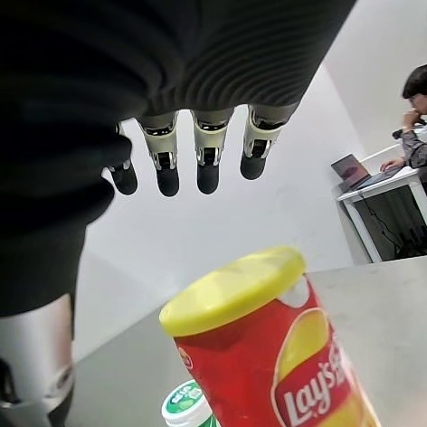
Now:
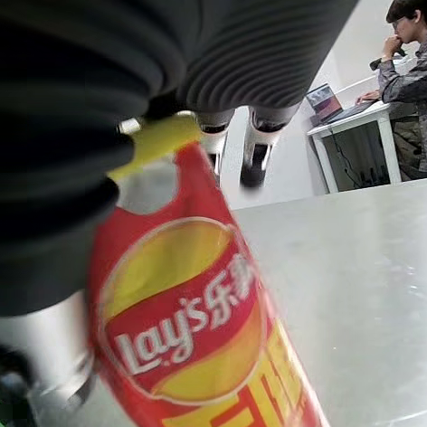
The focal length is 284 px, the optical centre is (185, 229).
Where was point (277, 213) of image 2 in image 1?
[318, 284]
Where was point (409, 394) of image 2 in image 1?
out of view
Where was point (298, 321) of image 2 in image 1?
hidden
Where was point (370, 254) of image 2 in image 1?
[422, 329]
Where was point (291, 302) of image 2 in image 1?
hidden
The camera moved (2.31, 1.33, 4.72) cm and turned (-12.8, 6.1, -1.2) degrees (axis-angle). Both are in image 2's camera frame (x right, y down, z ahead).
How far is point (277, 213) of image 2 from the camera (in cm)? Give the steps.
In image 1: (318, 284)
Lens distortion: small
Corrected for the turn = (318, 284) rotated by (12.8, -6.1, 1.2) degrees = (280, 221)
Disparity in y = 221 − 213 = 8 px, too small to triangulate
Depth ≈ 57.8 cm
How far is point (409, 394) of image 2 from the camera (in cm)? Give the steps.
In image 1: out of view, so can't triangulate
Depth ≈ 19.0 cm
